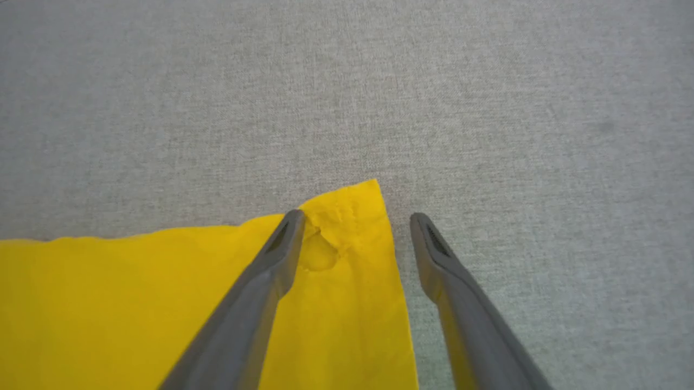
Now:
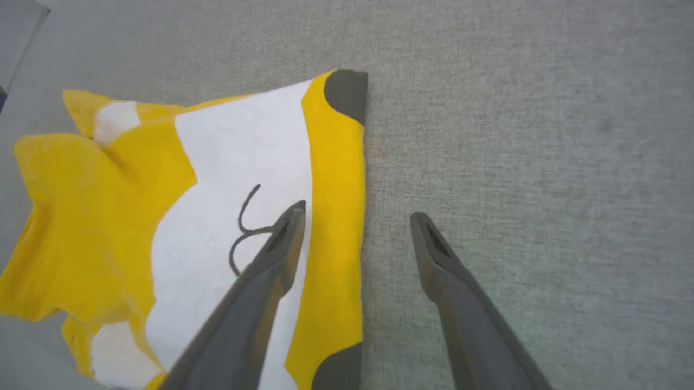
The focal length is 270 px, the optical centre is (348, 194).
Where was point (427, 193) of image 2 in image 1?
moved
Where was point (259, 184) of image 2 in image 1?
out of view
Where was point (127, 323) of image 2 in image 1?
out of view
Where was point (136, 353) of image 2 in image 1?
out of view
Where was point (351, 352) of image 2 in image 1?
out of view
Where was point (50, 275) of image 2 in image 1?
out of view
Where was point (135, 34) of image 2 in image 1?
out of view
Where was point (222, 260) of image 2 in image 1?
out of view
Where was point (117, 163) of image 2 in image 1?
out of view
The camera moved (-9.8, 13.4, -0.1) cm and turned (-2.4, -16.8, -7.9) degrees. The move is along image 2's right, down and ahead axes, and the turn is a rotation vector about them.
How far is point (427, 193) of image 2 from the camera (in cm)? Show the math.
In image 1: it moved, so can't triangulate
Depth by eye ≈ 11.4 cm
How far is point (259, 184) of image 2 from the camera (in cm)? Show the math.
In image 1: out of view, so can't triangulate
Depth by eye ≈ 12.7 cm
